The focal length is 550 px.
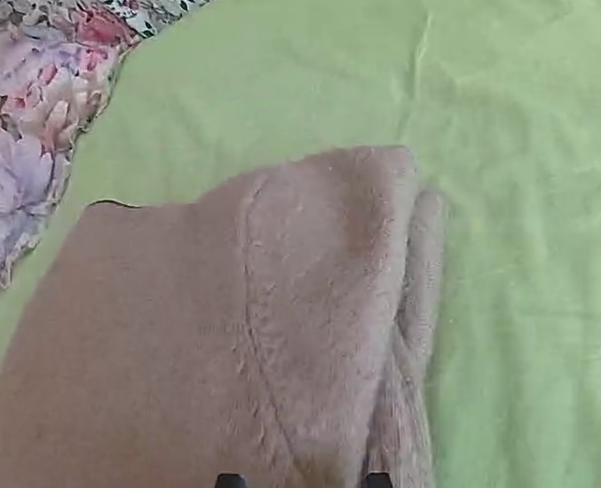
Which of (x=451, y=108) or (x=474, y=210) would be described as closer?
(x=474, y=210)

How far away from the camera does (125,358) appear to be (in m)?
0.201

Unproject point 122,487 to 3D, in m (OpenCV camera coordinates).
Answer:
(-0.059, 0.077, 0.159)

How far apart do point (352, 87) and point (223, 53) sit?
6.78 inches

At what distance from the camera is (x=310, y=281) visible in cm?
18.3

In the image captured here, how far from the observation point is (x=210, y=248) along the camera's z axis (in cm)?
22.4

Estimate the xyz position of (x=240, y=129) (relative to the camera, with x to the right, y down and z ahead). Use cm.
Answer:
(-4.3, -8.4, 39.5)

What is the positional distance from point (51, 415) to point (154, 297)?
0.065 meters

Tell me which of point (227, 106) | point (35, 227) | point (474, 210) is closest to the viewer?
point (474, 210)

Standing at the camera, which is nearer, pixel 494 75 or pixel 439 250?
pixel 439 250

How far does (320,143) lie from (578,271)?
18.4cm

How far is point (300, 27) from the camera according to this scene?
0.414 meters

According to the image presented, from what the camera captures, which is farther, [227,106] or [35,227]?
[35,227]

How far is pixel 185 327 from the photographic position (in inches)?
7.67

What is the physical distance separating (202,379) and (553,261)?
141 mm

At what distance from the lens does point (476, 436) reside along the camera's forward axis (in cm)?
17.2

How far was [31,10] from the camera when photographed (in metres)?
0.608

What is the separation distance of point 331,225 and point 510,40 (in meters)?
0.181

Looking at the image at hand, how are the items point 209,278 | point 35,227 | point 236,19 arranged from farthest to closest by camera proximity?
point 35,227
point 236,19
point 209,278

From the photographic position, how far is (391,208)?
197 mm

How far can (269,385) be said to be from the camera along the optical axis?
0.157m

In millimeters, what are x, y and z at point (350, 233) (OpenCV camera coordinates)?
(18, -4, 195)

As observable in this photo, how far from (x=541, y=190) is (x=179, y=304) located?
0.531ft
